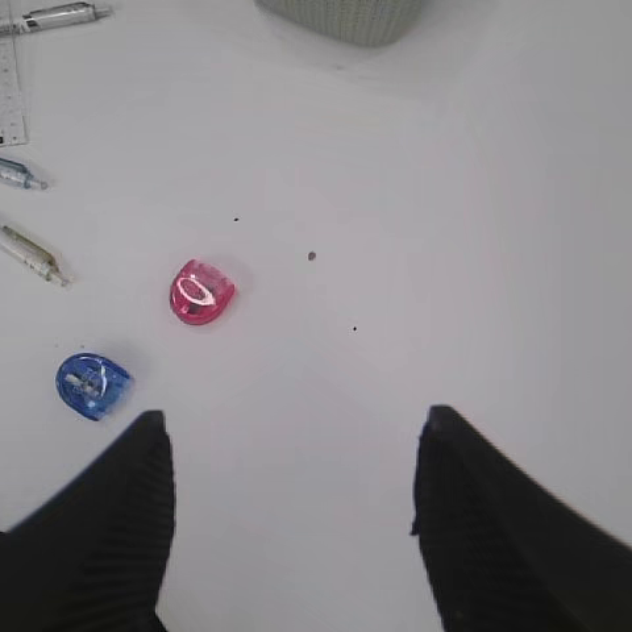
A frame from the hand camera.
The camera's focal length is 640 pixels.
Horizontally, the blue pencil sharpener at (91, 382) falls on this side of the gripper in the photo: left
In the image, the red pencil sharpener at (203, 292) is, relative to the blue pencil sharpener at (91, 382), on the right.
